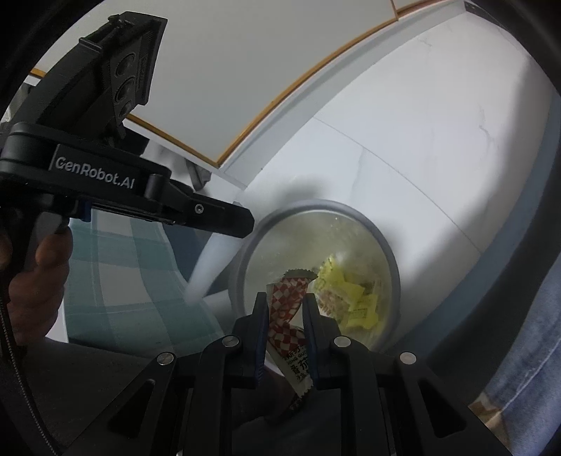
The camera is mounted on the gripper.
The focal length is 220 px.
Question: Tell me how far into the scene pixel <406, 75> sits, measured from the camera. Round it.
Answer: 42 centimeters

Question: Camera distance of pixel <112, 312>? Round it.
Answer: 20 centimeters

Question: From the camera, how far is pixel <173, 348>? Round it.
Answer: 23 centimeters

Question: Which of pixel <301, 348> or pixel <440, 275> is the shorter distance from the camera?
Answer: pixel <301, 348>

